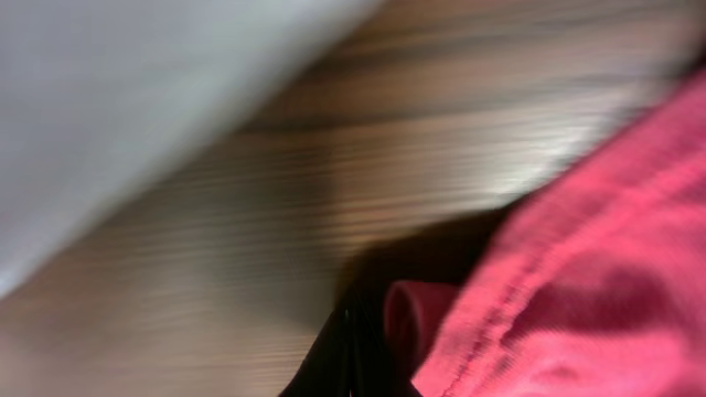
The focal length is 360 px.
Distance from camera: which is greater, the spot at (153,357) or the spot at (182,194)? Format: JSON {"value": "spot at (153,357)"}
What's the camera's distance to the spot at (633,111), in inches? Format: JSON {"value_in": 2.4}
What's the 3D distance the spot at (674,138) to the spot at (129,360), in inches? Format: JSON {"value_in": 5.9}
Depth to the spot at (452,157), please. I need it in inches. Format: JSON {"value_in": 2.7}
